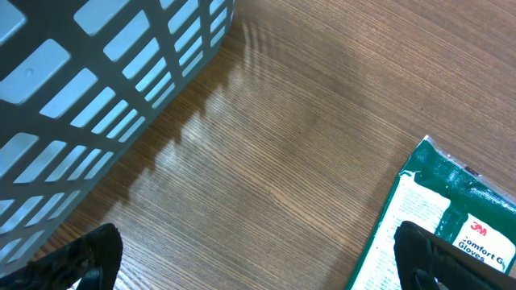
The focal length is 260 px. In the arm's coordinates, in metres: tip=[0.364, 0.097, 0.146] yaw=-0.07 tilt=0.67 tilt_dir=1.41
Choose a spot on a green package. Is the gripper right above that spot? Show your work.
Green package: pixel (443, 197)
Spot straight below the gripper: (246, 215)
Offset right in the image ≈ 0.195 m
Offset up in the image ≈ 0.018 m
Image right, in the arm's axes = (cos(yaw), sin(yaw)) = (cos(-0.07), sin(-0.07)) = (0.998, -0.070)
Image up, in the arm's axes = (-sin(yaw), cos(yaw)) = (0.070, 0.998)
Move = offset right × image right + offset up × image up = 0.195 × (0.998, -0.070) + 0.018 × (0.070, 0.998) = (0.196, 0.004) m
New position = tip + move = (0.364, 0.097) + (0.196, 0.004) = (0.560, 0.101) m
Distance to move = √(0.196² + 0.004²) = 0.196 m
Lined up (within 0.02 m)? 0.196 ≥ 0.02, so no
